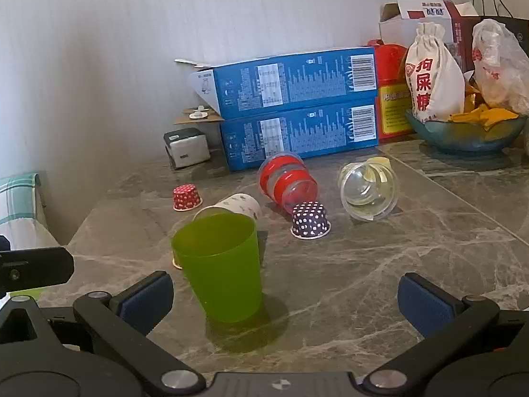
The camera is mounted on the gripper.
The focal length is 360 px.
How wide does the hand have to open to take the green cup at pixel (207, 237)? 6.4 centimeters
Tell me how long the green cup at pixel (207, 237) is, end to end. 9.9 centimeters
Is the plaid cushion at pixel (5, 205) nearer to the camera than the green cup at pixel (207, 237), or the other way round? the green cup
